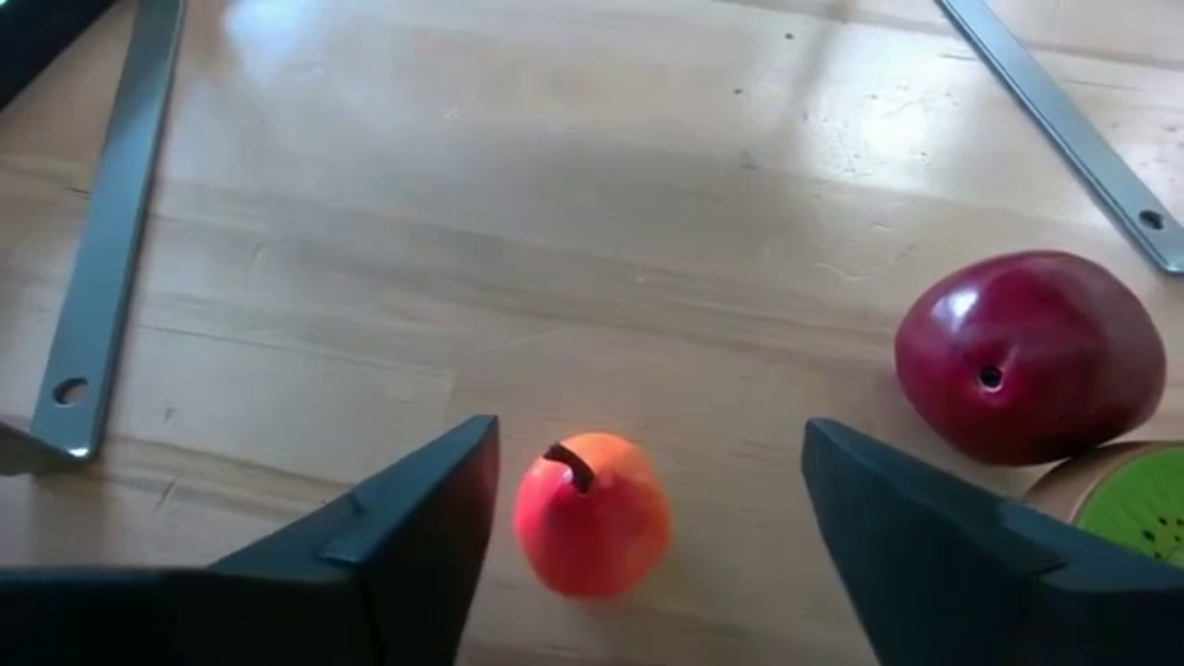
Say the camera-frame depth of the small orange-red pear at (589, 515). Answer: 11.0 cm
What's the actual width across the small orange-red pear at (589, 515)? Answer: 3.1 cm
